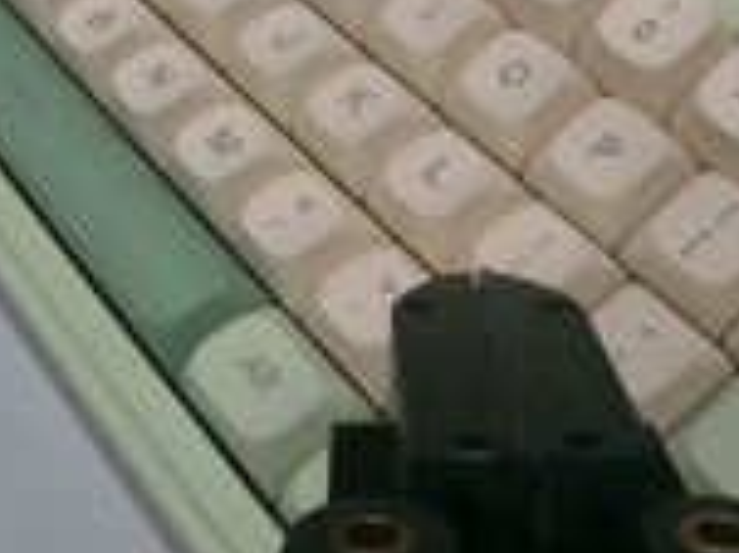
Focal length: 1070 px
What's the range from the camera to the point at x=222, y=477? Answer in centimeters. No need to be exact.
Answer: About 14 cm.
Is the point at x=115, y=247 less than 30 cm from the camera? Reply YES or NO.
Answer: YES.
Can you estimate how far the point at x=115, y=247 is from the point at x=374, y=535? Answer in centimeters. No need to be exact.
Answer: About 10 cm.
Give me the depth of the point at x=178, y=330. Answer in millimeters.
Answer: About 147 mm.
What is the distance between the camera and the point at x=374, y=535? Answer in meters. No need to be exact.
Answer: About 0.07 m.
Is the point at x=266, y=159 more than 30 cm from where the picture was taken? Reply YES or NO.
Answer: NO.
